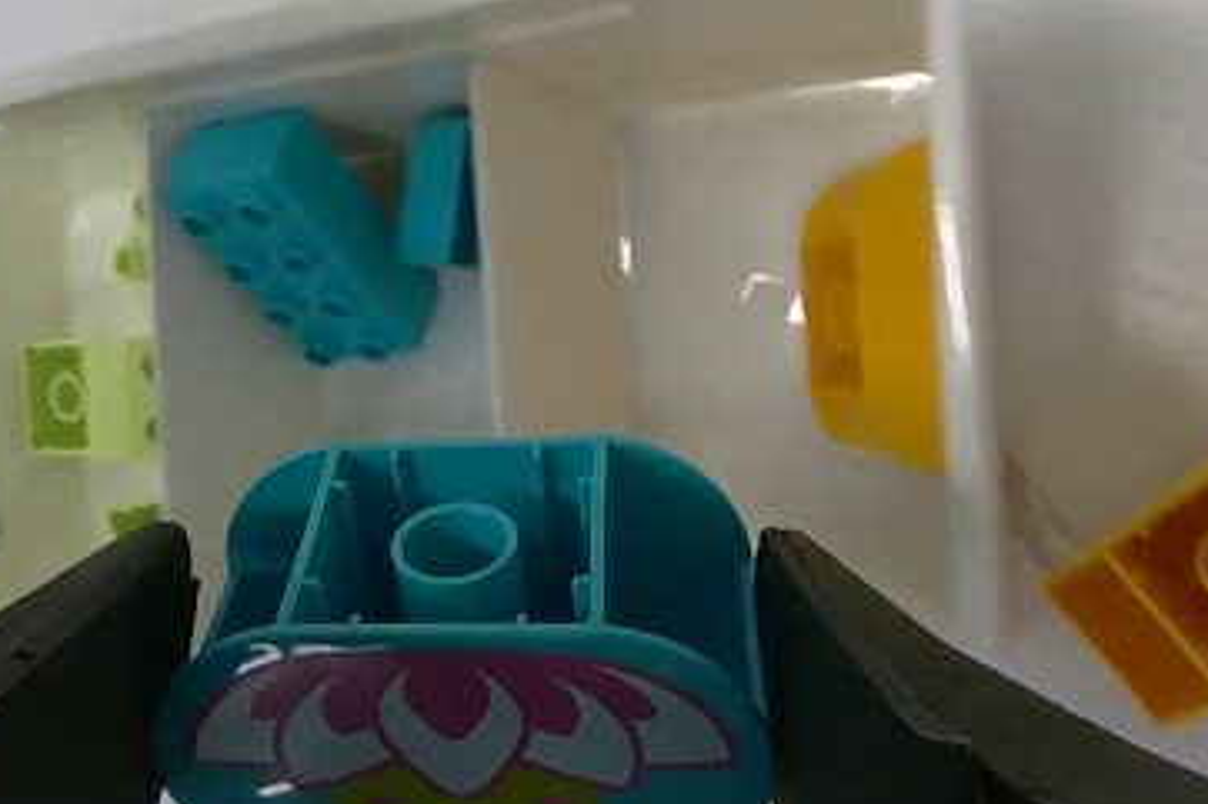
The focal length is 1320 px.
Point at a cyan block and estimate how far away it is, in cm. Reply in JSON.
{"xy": [258, 188], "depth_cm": 27.2}
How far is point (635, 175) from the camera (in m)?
0.294
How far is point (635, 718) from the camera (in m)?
0.120
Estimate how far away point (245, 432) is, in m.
0.308
